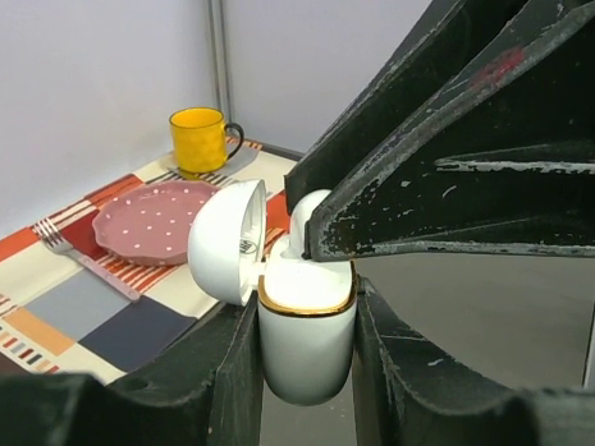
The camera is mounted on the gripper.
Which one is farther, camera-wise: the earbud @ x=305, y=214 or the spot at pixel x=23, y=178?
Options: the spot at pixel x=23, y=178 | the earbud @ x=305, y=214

the spot at pixel x=23, y=178

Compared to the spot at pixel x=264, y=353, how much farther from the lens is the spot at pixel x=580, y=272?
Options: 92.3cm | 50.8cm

50.8cm

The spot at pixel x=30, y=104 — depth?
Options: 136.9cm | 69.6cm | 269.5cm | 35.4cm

69.6cm

